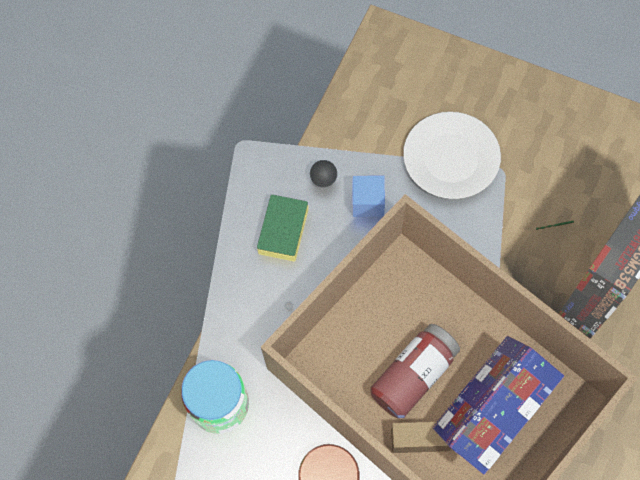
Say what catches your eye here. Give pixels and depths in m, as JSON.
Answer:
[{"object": "sponge", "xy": [282, 227], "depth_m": 1.480}, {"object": "box", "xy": [416, 438], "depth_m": 1.336}]

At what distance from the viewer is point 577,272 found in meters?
1.473

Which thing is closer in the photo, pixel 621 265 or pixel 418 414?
pixel 621 265

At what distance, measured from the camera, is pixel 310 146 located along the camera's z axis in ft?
5.120

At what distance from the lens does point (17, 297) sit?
238.3cm

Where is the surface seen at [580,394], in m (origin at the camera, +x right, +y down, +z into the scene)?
(0.371, 0.220, 1.401)

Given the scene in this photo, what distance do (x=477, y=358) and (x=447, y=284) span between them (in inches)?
4.72

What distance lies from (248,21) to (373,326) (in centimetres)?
143.9

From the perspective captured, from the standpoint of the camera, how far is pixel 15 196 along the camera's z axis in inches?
97.77

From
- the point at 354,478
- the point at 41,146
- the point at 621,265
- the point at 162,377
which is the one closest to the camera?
the point at 621,265

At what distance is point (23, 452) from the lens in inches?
88.35

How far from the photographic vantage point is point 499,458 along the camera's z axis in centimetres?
137.0

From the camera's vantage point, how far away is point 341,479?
133.3cm

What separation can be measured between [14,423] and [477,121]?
134.1cm

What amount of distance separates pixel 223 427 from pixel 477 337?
1.278 feet

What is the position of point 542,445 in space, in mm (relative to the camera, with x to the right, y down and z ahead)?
(311, 288, 1376)

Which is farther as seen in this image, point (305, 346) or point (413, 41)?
point (413, 41)

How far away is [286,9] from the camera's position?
267.3 cm
